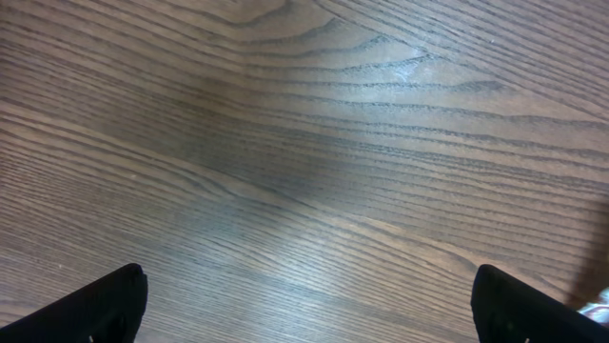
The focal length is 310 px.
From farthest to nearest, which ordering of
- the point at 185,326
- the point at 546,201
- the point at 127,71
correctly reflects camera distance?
the point at 185,326
the point at 546,201
the point at 127,71

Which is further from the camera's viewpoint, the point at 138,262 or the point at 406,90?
the point at 138,262

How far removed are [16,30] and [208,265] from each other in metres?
0.20

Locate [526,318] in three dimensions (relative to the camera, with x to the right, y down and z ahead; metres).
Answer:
(0.051, 0.034, 0.071)

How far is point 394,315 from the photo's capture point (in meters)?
0.26

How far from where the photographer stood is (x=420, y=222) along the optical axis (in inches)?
9.11

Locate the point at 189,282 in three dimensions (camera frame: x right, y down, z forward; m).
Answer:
(-0.093, 0.089, 0.248)

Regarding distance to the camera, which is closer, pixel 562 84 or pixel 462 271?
pixel 562 84

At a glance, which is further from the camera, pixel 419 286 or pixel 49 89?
pixel 419 286

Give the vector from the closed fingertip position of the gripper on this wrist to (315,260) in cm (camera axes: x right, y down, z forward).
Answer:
(0.9, 3.5, 14.6)

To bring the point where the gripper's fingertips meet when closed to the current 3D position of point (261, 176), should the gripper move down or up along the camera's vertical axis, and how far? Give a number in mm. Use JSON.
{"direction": "up", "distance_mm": 30}

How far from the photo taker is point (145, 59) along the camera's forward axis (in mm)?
199

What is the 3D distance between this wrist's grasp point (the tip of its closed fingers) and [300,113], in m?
0.14

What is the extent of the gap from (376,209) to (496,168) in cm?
9.0

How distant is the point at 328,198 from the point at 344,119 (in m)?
0.06

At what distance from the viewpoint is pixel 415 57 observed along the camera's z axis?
0.20 metres

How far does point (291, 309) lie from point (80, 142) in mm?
203

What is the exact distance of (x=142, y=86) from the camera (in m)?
0.20

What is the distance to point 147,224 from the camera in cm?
23.3

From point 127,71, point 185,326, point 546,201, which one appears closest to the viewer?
point 127,71

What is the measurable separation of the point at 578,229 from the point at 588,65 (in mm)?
120

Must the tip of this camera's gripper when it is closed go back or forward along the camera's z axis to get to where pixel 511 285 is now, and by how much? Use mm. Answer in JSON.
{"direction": "back", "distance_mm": 19}

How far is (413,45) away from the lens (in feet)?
0.64

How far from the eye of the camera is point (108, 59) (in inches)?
7.86

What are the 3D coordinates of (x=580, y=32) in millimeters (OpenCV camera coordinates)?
(174, -88, 193)

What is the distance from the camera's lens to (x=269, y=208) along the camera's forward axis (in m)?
0.23

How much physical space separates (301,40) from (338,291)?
0.622 ft
